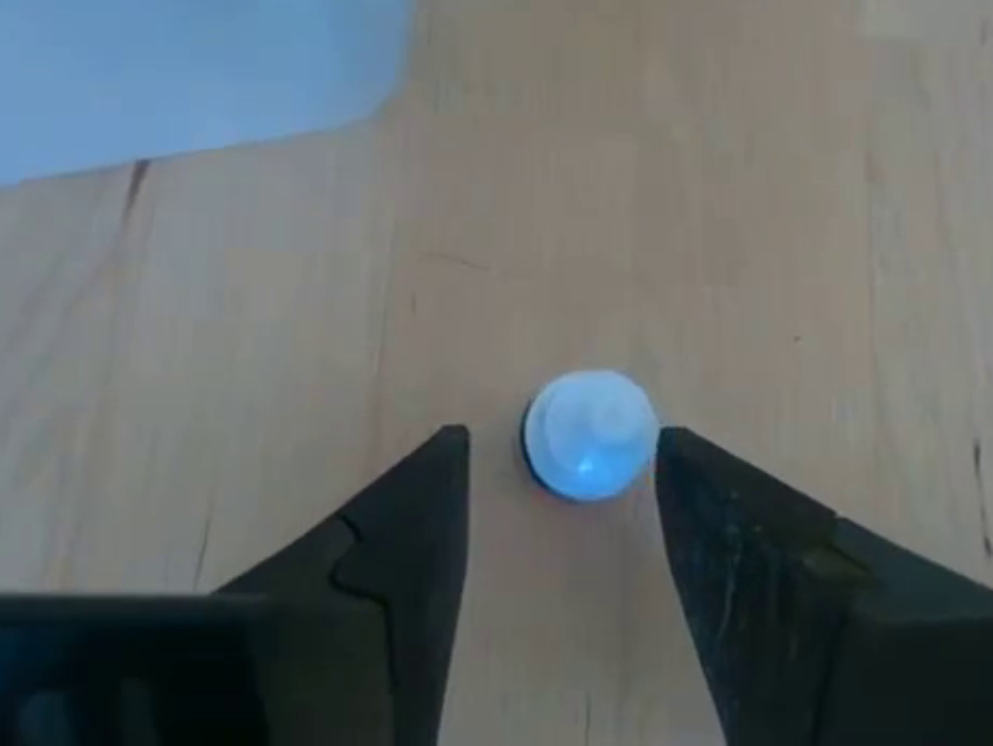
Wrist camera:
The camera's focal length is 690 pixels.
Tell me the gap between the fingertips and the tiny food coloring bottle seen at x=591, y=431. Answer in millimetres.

10

